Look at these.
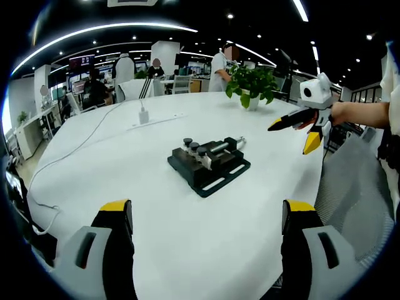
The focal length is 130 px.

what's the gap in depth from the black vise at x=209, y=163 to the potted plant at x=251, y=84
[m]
0.456
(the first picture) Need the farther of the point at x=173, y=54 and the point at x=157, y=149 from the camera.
point at x=173, y=54
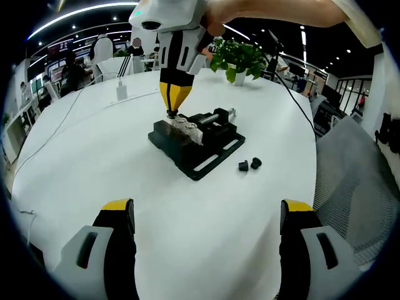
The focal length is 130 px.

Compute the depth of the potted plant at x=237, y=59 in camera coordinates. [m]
0.613
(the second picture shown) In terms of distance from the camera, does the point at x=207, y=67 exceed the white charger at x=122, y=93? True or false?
true
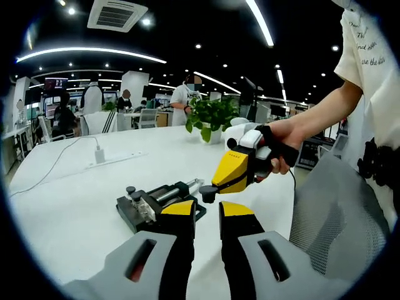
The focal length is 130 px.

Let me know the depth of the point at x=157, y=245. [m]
0.048
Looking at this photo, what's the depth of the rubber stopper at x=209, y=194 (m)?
0.112
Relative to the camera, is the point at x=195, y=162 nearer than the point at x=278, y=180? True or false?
false
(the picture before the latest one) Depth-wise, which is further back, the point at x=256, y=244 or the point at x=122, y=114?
point at x=122, y=114
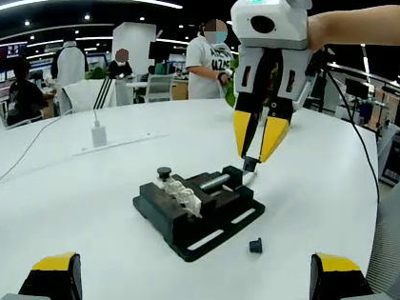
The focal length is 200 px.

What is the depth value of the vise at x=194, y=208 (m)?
0.221
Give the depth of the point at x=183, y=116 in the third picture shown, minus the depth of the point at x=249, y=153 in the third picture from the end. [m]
1.422
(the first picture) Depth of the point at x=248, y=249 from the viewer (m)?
0.133
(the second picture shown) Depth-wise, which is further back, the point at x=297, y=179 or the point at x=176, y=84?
point at x=297, y=179
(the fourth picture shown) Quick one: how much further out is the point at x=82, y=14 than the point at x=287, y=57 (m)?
3.373
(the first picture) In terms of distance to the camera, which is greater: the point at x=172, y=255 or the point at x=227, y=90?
point at x=227, y=90
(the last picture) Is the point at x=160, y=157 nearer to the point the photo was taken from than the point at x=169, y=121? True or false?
true
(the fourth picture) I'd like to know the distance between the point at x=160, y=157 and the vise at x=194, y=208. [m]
0.239
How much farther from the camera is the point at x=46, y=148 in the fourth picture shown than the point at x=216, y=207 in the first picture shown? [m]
0.250
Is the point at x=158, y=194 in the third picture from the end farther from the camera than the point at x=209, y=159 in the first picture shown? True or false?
false
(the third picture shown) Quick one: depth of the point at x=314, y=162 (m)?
2.156
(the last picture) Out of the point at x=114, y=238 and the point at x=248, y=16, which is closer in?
point at x=248, y=16
